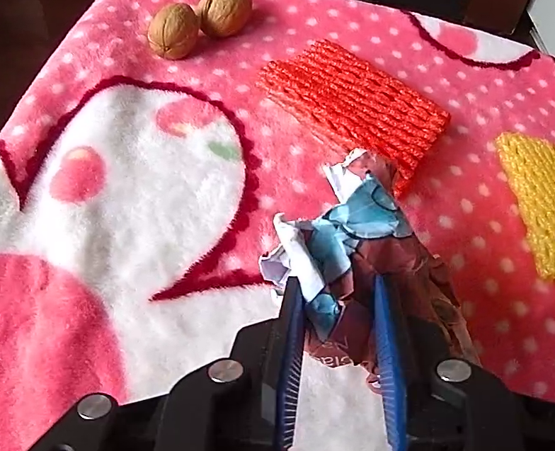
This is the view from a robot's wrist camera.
Q1. Find the distance between the crumpled wrapper seen at (338, 270) and the camera. Answer in millimetres.
A1. 113 millimeters

Q2. Determine whether the pink polka-dot blanket seen at (55, 248) is located at a distance greater than 300 millimeters from the camera.
A2. no

Q3. quick q: the point at (173, 77) under 100 millimeters from the cam?
A3. no

Q4. How far does the camera sit from the point at (544, 246), in millimetres?
A4. 160 millimeters

Q5. Say how far the pink polka-dot blanket seen at (55, 248) is from the point at (544, 246). Answer in millimetres.
A5. 212 millimeters

Q6. What's the as-the-crow-flies distance from the point at (173, 77) to the crumpled wrapper seen at (338, 270), in millimetres?
A6. 180 millimeters

Q7. Estimate how far from the lens the point at (369, 302) is. Answer in millimetres.
A7. 113 millimeters

